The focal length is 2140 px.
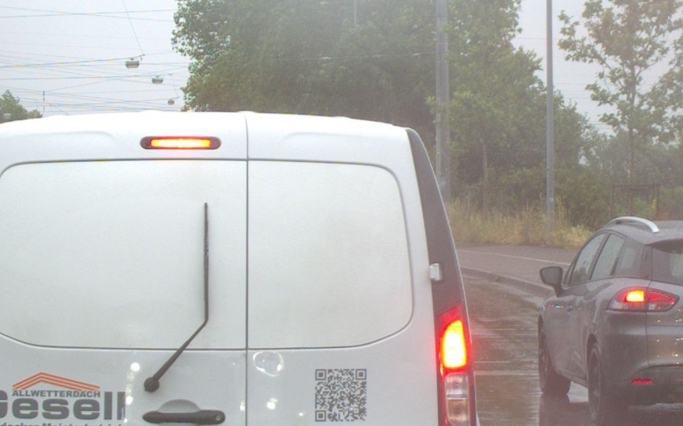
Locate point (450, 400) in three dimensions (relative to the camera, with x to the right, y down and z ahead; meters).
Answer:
(0.32, 0.54, 6.22)

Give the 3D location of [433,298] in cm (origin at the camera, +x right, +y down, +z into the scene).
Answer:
(27, 25, 623)

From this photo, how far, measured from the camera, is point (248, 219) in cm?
619

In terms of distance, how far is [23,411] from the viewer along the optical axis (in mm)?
6167

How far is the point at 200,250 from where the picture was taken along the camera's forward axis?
20.2 feet

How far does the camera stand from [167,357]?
20.3 ft

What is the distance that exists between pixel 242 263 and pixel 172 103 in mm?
501

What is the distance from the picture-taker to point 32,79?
20.4 ft

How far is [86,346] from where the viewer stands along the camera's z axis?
20.3 feet

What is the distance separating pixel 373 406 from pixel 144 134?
1031mm

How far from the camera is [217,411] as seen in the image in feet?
20.2

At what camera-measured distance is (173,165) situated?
622 cm

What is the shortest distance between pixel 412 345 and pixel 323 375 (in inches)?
11.0

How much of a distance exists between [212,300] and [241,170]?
39 centimetres

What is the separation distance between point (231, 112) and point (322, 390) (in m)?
0.84

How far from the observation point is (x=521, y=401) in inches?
248

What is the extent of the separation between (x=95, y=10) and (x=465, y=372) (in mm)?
1760

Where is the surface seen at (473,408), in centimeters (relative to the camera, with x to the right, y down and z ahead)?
(39, 57, 629)
